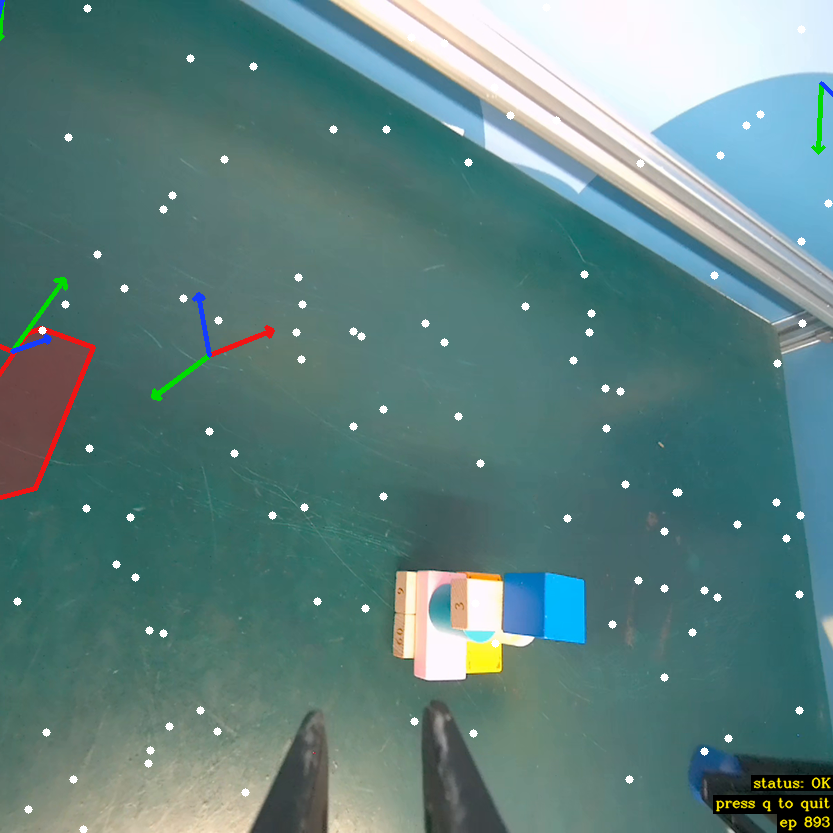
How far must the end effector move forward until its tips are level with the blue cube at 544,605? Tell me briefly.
Approx. 112mm.

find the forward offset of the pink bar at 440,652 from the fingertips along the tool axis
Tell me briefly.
138mm.

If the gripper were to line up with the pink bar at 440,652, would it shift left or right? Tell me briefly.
The pink bar at 440,652? right.

